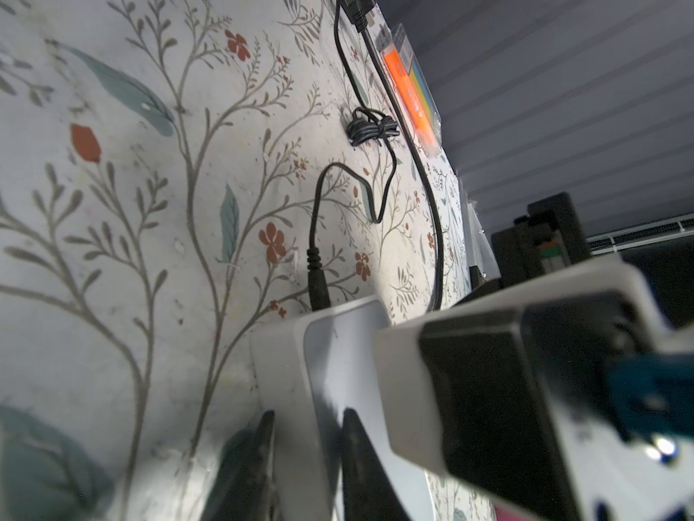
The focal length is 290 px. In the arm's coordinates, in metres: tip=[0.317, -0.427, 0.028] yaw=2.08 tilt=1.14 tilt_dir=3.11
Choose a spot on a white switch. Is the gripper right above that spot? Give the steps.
White switch: pixel (335, 347)
Spot straight below the gripper: (306, 429)
Error right in the image: about 0.006 m
Error up in the image: about 0.023 m
Image right, in the arm's axes = (cos(yaw), sin(yaw)) = (cos(2.08), sin(2.08)) = (-0.487, 0.873)
Image up, in the arm's axes = (-sin(yaw), cos(yaw)) = (-0.873, -0.487)
Move = error right * image right + error up * image up = 0.006 * (-0.487, 0.873) + 0.023 * (-0.873, -0.487) = (-0.023, -0.006) m
Target = tip + move = (0.317, -0.427) + (-0.023, -0.006) = (0.294, -0.433) m
Length of the move = sqrt((-0.023)^2 + (-0.006)^2) = 0.024 m
Lined up (within 0.02 m)? 0.024 >= 0.02, so no
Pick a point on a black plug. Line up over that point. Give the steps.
Black plug: pixel (317, 289)
Spot straight below the gripper: (306, 429)
Error right in the image: about 0.017 m
Error up in the image: about 0.050 m
Image right, in the arm's axes = (cos(yaw), sin(yaw)) = (cos(2.08), sin(2.08)) = (-0.487, 0.873)
Image up, in the arm's axes = (-sin(yaw), cos(yaw)) = (-0.873, -0.487)
Move = error right * image right + error up * image up = 0.017 * (-0.487, 0.873) + 0.050 * (-0.873, -0.487) = (-0.052, -0.010) m
Target = tip + move = (0.317, -0.427) + (-0.052, -0.010) = (0.265, -0.437) m
Length of the move = sqrt((-0.052)^2 + (-0.010)^2) = 0.053 m
Lined up before the move (within 0.02 m)? 0.053 >= 0.02, so no
